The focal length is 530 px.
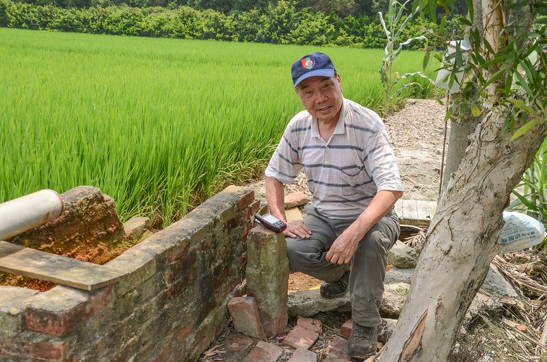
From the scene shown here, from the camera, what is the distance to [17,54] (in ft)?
29.1

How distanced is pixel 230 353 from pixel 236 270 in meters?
0.40

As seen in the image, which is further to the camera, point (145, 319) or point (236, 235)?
point (236, 235)

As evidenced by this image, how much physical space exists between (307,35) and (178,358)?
22.9 meters

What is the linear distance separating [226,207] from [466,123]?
4.51ft

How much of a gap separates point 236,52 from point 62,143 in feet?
39.3

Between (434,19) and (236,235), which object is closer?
(434,19)

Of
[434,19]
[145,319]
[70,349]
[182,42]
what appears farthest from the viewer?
[182,42]

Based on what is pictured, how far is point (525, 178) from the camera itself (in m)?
3.18

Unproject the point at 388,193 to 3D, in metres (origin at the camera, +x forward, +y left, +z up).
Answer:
(2.17, -0.47, -0.05)

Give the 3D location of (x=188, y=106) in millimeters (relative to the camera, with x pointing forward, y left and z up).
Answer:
(4164, 665, 580)

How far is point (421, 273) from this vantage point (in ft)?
6.05

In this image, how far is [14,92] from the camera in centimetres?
430

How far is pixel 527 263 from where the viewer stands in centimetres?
305

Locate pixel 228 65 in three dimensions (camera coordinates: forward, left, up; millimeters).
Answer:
(9742, 832, 2120)

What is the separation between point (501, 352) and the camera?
2.28m

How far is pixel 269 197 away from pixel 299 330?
633mm

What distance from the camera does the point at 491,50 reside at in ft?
3.97

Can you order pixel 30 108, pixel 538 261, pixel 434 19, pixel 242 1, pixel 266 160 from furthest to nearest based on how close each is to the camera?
pixel 242 1 → pixel 266 160 → pixel 30 108 → pixel 538 261 → pixel 434 19

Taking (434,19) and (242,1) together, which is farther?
(242,1)

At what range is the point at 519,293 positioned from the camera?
9.01 feet

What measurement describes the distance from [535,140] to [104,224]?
5.05ft

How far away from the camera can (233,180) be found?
3721 millimetres
